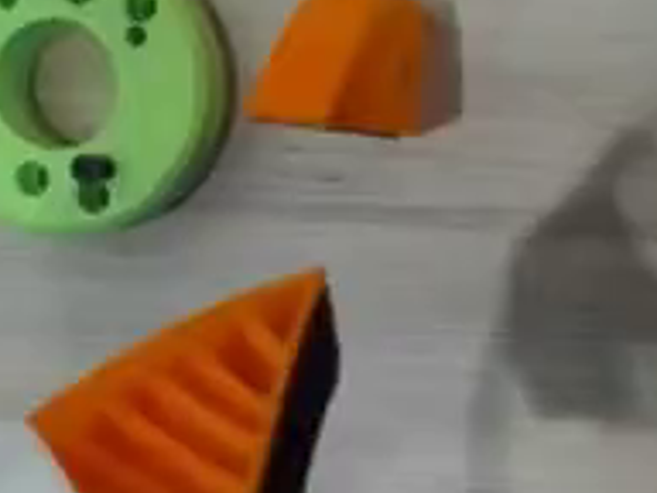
What's the distance to the spot at x=340, y=470 from the camera position? Use centimeters. Use a full sentence.
From the viewpoint of this photo, the spot at x=340, y=470 is 39.7 centimeters away.

What's the distance to the spot at x=651, y=39 from the camera position? Use centimeters. Use a full sentence.
From the viewpoint of this photo, the spot at x=651, y=39 is 36.1 centimeters away.

What's the distance to the spot at x=402, y=148 from the camera position? Use centimeters. Use a full sentence.
From the viewpoint of this photo, the spot at x=402, y=148 is 38.5 centimeters away.

What's the distance to the spot at x=138, y=63 from the camera position? Use centimeters. Use a full sentence.
From the viewpoint of this photo, the spot at x=138, y=63 is 38.4 centimeters away.

What's the distance to the spot at x=196, y=155 from the camera position? Use centimeters. Use a full sentence.
From the viewpoint of this photo, the spot at x=196, y=155 is 38.7 centimeters away.

What's the distance to the spot at x=634, y=200 from the camera position? Use centimeters. Use a full sentence.
From the viewpoint of this photo, the spot at x=634, y=200 is 36.5 centimeters away.

How far does the camera sit from the spot at x=361, y=415? Use centimeters. Use a full sentence.
As far as I can tell, the spot at x=361, y=415 is 39.4 centimeters from the camera.

